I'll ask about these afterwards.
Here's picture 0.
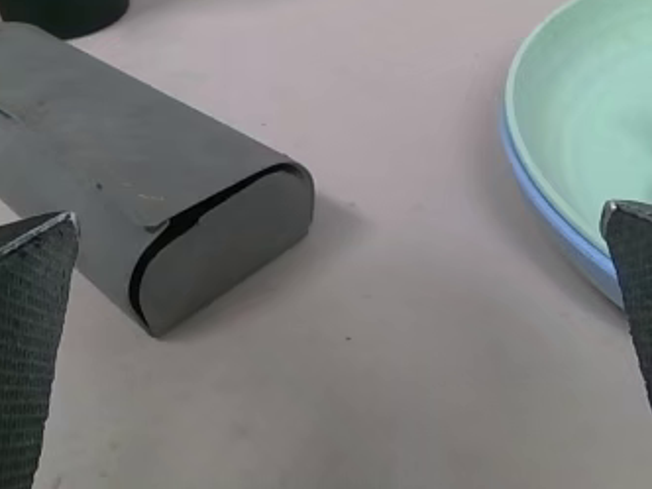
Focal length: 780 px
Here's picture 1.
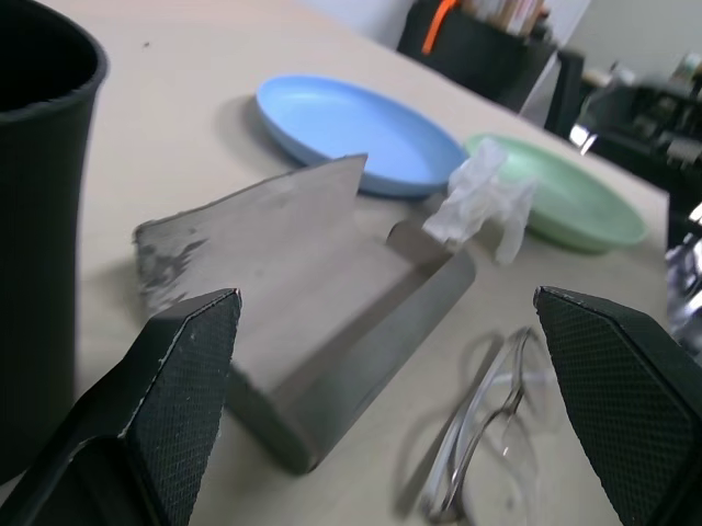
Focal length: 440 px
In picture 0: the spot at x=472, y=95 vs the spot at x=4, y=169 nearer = spot at x=4, y=169
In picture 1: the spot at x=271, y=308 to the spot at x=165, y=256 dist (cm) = 6
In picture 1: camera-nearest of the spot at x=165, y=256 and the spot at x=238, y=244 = spot at x=165, y=256
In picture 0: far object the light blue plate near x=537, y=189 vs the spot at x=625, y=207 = light blue plate near x=537, y=189
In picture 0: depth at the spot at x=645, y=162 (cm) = 22
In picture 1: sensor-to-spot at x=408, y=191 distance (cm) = 32
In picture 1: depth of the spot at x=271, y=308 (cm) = 21
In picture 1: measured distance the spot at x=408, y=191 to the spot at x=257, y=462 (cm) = 23
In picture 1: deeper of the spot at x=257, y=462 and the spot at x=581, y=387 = spot at x=257, y=462
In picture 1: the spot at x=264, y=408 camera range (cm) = 14
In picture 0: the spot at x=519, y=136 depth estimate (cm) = 20
